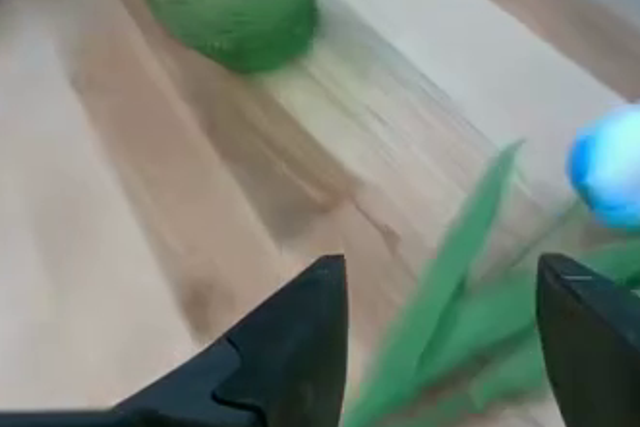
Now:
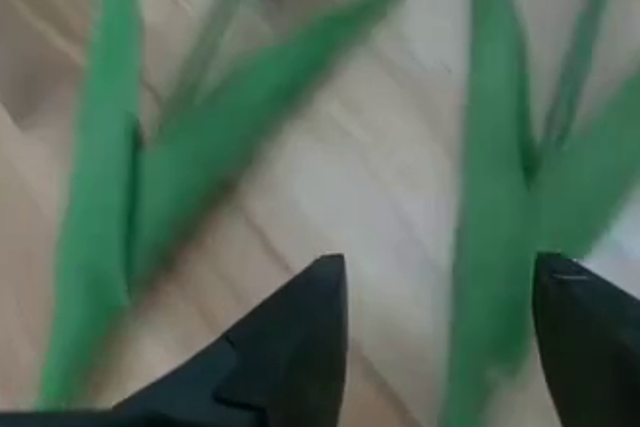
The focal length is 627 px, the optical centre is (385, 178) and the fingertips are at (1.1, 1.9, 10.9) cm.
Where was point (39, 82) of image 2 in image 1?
[295, 218]
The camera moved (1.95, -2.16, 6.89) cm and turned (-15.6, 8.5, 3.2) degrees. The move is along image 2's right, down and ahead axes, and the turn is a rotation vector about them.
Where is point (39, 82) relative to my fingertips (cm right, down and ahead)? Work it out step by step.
In image 1: (295, 218)
Lens distortion: small
Without the rotation = (295, 218) rotated by (15.6, -8.5, -3.2) degrees = (192, 52)
Disparity in x = 192 − 39 = 153 px
Pixels from centre = 192 − 385 = -193 px
Depth = (focal length × move right − pixels from centre × move ahead) ÷ disparity = (627 × 1.95 − (-193) × 6.89) ÷ 153 = (1222.65 − (-1329.77)) ÷ 153 = 2552.42 ÷ 153 = 16.7 cm
Right of the camera = (x − centre x) × depth ÷ focal length = (39 − 385) × 16.7 ÷ 627 = -9.2 cm
Down from the camera = (y − centre y) × depth ÷ focal length = (82 − 178) × 16.7 ÷ 627 = -2.6 cm
Offset = (right, down, depth) − fingertips = (-9.2, -2.6, 16.7) − (1.1, 1.9, 10.9) = (-10.3, -4.5, 5.8) cm
If I closed now, would that point be between the fingertips? no
